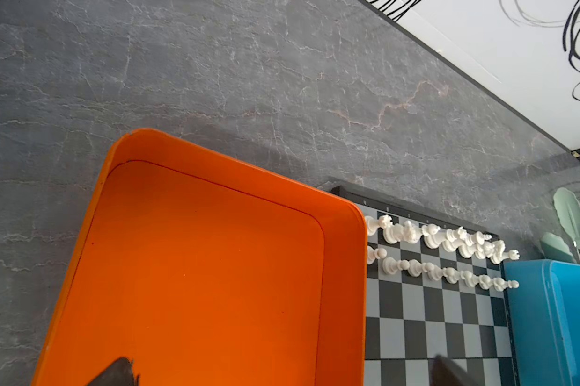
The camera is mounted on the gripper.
sideways move needed to align with the white pawn at (376, 256)? A rough figure will do.
Answer: That's 84 millimetres right.
How far does the hand need to go straight ahead to be even with the white pawn at (376, 256)? A rough figure will do.
Answer: Around 162 millimetres forward.
What forward distance along the gripper's pointing direction separates the fingertips from the orange tray at (214, 286)? A rough figure will do.
Answer: Estimated 115 millimetres.
How far do the fingertips need to slide left or right to match up with the orange tray at (214, 286)? A rough figure will do.
Answer: Should be 49 millimetres left.
